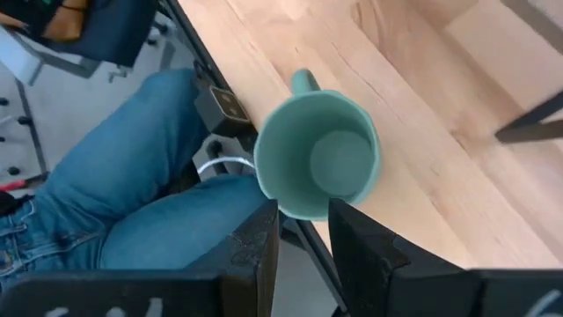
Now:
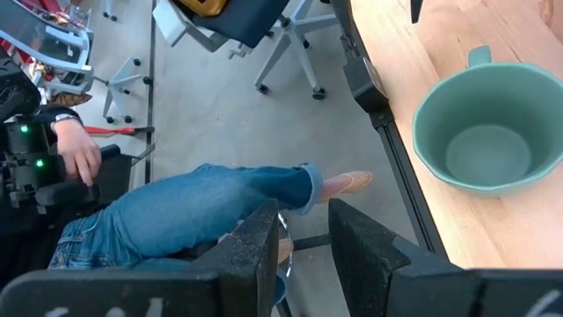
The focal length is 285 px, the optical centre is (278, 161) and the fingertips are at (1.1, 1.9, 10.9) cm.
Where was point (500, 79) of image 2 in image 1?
[319, 103]
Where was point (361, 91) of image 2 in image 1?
[215, 124]
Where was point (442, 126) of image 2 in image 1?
[292, 147]
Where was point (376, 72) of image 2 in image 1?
[230, 97]
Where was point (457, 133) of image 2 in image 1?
[313, 145]
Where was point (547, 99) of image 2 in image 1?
[357, 115]
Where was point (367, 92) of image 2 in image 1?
[221, 124]
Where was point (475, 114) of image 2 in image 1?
[320, 127]
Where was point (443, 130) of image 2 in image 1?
[296, 149]
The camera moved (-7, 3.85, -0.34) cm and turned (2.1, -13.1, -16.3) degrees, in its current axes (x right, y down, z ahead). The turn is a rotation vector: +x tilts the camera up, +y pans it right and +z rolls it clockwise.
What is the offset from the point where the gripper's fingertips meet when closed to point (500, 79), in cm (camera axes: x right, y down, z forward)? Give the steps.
Same point in image 1: (319, 103)
Lens distortion: small
Corrected for the turn = (319, 103) rotated by (-2.1, 13.1, 16.3) degrees = (402, 134)
Disparity in x = 402 − 500 = -98 px
Pixels from centre = 402 − 278 = 124 px
Depth = (focal length × move right − pixels from centre × move ahead) / disparity = (285 × (-7) − 124 × (-0.34)) / (-98) = (-1995 − (-42.16)) / (-98) = -1952.84 / (-98) = 19.9 cm
Right of the camera ≈ 15.7 cm
Down from the camera ≈ -5.8 cm
Offset = (right, down, depth) − fingertips = (15.7, -5.8, 19.9) − (1.1, 1.9, 10.9) = (14.6, -7.7, 9.0) cm
Would closing now pinch that exact spot? no
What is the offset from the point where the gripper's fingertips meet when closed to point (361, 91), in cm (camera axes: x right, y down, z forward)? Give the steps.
Same point in image 1: (215, 124)
Lens distortion: small
Corrected for the turn = (215, 124) rotated by (-2.1, 13.1, 16.3) degrees = (292, 128)
Disparity in x = 292 − 361 = -69 px
Pixels from centre = 292 − 278 = 14 px
Depth = (focal length × move right − pixels from centre × move ahead) / disparity = (285 × (-7) − 14 × (-0.34)) / (-69) = (-1995 − (-4.76)) / (-69) = -1990.24 / (-69) = 28.8 cm
Right of the camera = (x − centre x) × depth / focal length = (361 − 278) × 28.8 / 285 = 8.4 cm
Down from the camera = (y − centre y) × depth / focal length = (91 − 161) × 28.8 / 285 = -7.1 cm
Offset = (right, down, depth) − fingertips = (8.4, -7.1, 28.8) − (1.1, 1.9, 10.9) = (7.3, -9.0, 17.9) cm
Would closing now pinch that exact spot? no
